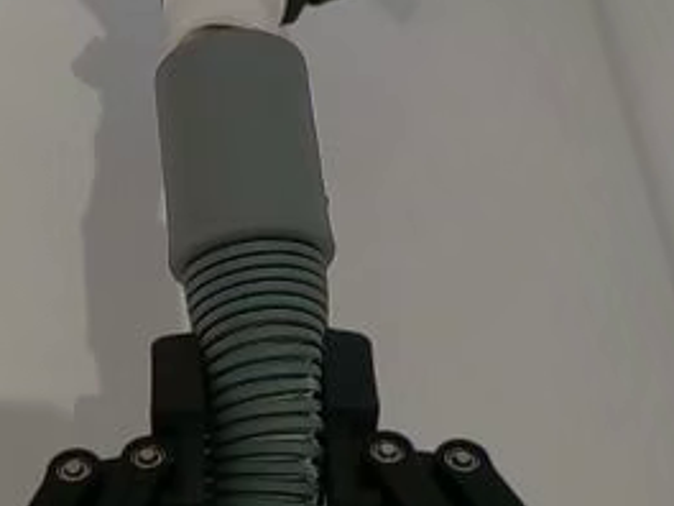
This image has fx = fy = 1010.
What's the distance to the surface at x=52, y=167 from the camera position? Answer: 28.7 centimetres
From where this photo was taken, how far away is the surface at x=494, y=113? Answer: 51.8 centimetres
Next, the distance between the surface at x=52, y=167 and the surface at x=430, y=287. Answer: 17.8 centimetres
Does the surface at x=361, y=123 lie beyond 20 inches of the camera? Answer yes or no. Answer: no
